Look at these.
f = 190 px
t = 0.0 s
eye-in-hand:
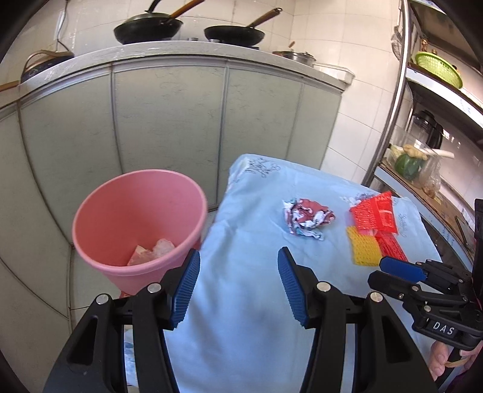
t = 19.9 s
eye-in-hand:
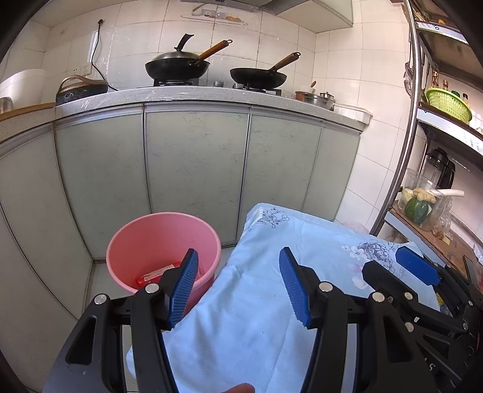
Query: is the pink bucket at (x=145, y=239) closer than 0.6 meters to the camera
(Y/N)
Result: Y
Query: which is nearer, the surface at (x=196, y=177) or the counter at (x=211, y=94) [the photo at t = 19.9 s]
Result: the counter at (x=211, y=94)
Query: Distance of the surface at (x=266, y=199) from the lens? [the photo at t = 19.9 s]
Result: 0.903 meters
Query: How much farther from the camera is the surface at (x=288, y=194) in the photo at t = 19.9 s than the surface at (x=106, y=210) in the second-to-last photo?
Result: 0.658 meters
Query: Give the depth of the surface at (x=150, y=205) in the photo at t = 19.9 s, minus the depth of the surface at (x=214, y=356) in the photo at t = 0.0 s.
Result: 0.577 meters
